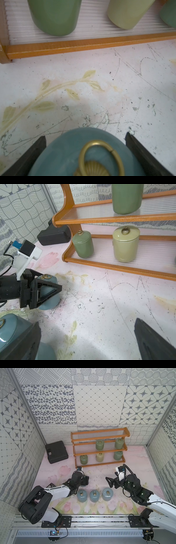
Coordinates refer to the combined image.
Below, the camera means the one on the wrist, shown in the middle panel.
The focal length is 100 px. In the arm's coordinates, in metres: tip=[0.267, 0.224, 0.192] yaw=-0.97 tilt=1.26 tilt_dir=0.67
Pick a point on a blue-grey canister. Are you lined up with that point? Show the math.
Blue-grey canister: at (49, 301)
Where the gripper would land if lowered vertically: (106, 354)
Gap right in the image ≈ -0.148 m
Gap up in the image ≈ 0.113 m
Image right, in the arm's axes = (cos(yaw), sin(yaw)) = (cos(-0.97), sin(-0.97)) = (0.565, -0.825)
Image up, in the arm's axes = (-sin(yaw), cos(yaw)) = (0.825, 0.565)
Move = gap right × image right + gap up × image up = -0.148 × (0.565, -0.825) + 0.113 × (0.825, 0.565) = (0.010, 0.186) m
Target = tip + move = (0.267, 0.224) + (0.010, 0.186) = (0.277, 0.410) m
Length of the move = √(0.010² + 0.186²) = 0.186 m
Lined up (within 0.02 m)? 0.186 ≥ 0.02, so no
